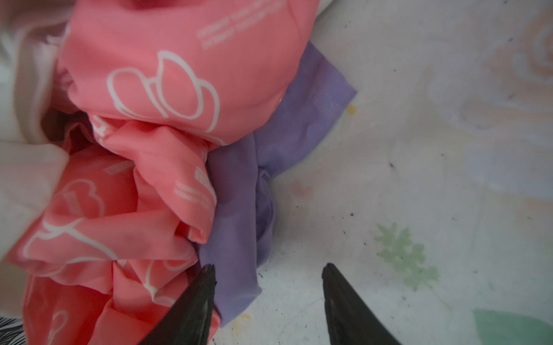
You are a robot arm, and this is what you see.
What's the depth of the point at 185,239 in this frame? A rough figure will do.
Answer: 4 inches.
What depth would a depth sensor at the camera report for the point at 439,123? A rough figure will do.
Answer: 4 inches.
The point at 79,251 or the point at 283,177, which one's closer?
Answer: The point at 79,251.
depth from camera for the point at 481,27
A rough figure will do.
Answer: 4 inches.
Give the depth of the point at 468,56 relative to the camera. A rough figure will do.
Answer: 4 inches.
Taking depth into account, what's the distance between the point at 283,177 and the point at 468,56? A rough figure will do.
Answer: 5 inches.
